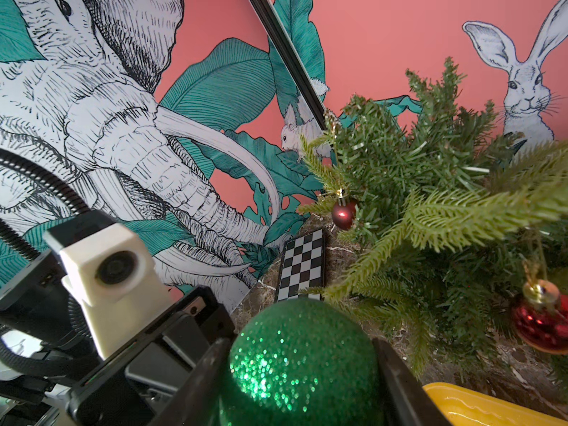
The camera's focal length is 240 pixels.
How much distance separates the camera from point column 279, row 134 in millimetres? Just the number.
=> 769
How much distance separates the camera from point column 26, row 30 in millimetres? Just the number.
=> 470
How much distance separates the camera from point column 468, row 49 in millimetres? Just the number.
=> 430
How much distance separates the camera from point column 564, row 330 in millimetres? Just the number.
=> 101
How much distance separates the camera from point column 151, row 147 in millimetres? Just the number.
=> 604
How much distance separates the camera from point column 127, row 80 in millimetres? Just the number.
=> 557
